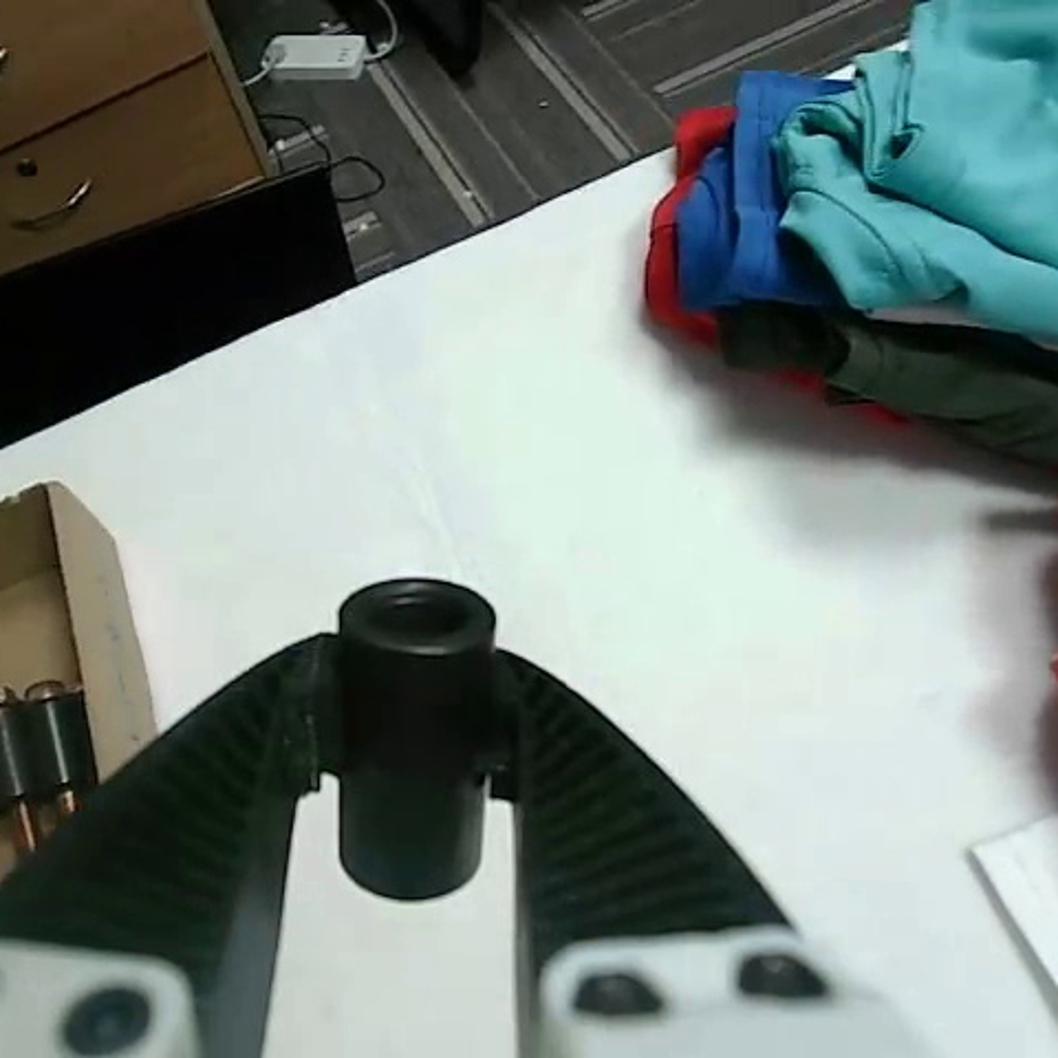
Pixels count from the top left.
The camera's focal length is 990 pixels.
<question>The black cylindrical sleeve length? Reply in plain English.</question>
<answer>Somewhere around 1.7 inches.</answer>
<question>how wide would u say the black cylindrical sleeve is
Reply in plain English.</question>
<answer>0.7 inches or so.</answer>
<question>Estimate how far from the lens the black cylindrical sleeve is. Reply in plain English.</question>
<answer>Depth: 4.9 inches.</answer>
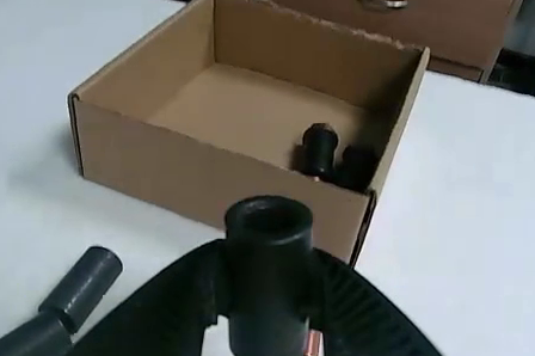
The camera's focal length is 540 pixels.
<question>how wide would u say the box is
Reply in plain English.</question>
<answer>6.1 inches or so.</answer>
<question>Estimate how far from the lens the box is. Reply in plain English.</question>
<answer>Depth: 14.1 inches.</answer>
